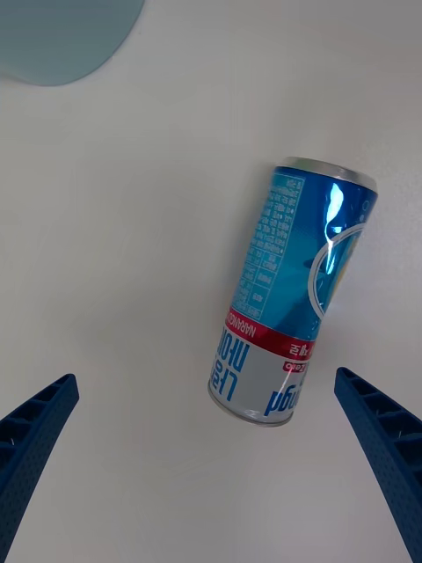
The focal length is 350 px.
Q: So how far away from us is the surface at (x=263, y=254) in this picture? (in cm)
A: Estimated at 16.9 centimetres.
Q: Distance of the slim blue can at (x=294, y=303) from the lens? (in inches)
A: I'd say 6.4 inches.
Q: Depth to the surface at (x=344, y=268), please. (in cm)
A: Looks like 16.3 centimetres.
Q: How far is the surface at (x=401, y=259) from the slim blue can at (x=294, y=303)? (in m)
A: It's about 0.068 metres.
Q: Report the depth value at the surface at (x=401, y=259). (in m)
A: I'd say 0.182 metres.
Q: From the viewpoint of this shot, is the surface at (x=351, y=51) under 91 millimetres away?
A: Nope
